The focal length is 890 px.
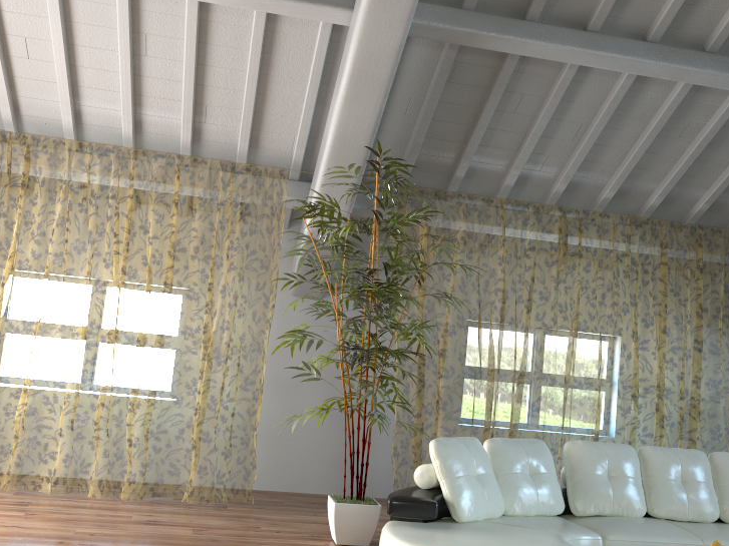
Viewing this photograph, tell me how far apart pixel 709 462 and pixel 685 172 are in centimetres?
265

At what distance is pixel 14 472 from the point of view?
539 inches

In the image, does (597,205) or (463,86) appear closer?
(463,86)

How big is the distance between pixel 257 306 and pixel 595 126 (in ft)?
25.9

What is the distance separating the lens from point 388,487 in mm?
7705

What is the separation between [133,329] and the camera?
13.9 m

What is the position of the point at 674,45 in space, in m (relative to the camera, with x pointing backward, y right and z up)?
(-5.92, 2.10, 1.54)

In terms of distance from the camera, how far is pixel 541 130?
259 inches

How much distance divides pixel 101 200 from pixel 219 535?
9.93 metres

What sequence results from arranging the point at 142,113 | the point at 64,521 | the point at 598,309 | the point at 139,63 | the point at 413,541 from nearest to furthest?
the point at 413,541 → the point at 64,521 → the point at 139,63 → the point at 142,113 → the point at 598,309

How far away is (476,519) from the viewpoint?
456 centimetres

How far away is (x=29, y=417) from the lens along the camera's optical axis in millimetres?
13847

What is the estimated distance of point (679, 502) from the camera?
16.9 feet

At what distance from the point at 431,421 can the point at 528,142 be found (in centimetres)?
653

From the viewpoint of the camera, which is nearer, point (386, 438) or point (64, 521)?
point (64, 521)

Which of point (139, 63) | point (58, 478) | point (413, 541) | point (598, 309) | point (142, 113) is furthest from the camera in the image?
point (58, 478)

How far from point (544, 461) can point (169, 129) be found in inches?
146

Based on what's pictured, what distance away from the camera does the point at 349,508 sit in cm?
553

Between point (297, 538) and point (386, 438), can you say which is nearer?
point (297, 538)

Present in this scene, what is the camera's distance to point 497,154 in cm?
693

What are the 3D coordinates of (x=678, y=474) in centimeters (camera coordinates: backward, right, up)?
(-524, 186, -120)

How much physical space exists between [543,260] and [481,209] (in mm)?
1166

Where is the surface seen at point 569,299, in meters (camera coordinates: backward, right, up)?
(-12.61, 2.92, -0.37)
